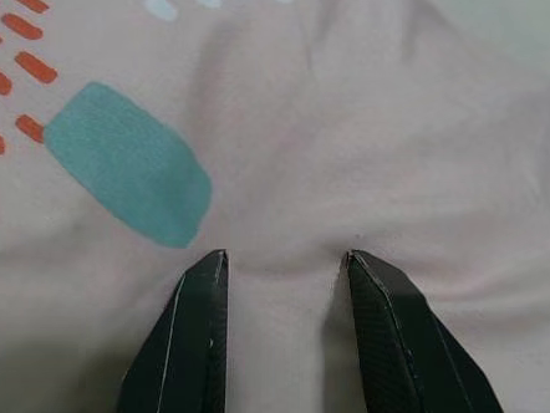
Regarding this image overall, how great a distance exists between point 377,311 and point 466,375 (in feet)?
0.060

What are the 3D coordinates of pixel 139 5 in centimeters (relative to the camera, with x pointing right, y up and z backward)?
(-2.9, 4.3, -10.5)

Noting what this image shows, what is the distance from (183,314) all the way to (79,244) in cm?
2.2

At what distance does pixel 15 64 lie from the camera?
3.58 inches

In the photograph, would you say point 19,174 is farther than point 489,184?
No

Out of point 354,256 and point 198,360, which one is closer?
point 198,360

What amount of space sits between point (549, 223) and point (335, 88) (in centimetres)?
6.2

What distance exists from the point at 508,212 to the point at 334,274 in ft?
0.154

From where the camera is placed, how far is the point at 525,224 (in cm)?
12.5

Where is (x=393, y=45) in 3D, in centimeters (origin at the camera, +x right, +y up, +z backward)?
(3.3, 4.5, -14.1)

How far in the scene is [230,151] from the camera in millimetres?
110

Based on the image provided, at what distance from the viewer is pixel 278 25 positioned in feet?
0.409

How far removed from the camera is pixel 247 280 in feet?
0.352

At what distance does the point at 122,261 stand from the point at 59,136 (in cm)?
2.5

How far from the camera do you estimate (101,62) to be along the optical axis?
9.6 cm

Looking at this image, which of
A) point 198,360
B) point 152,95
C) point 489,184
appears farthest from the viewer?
point 489,184

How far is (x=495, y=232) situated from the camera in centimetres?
12.3

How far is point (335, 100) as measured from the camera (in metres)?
0.127

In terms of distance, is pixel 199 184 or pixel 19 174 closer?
pixel 19 174

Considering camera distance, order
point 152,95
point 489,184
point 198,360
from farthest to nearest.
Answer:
point 489,184, point 152,95, point 198,360

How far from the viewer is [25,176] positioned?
8.2cm

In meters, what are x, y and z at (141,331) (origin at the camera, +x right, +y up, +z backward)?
(-0.025, -0.023, -0.093)

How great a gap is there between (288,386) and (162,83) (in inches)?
2.59
